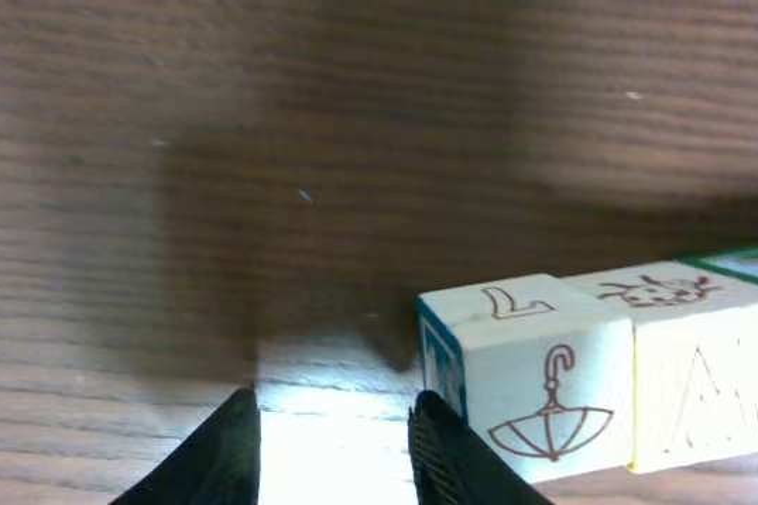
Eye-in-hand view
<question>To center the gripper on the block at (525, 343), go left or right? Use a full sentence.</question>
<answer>Relative to the end effector, the block at (525, 343) falls on the right.</answer>
